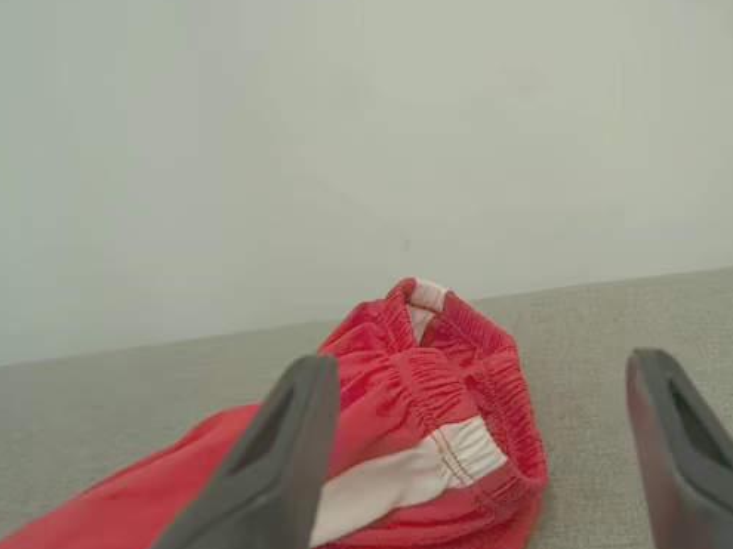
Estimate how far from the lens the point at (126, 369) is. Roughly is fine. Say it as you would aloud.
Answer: Fifty centimetres.
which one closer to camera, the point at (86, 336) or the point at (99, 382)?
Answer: The point at (99, 382).
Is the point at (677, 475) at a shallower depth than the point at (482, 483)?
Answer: Yes.
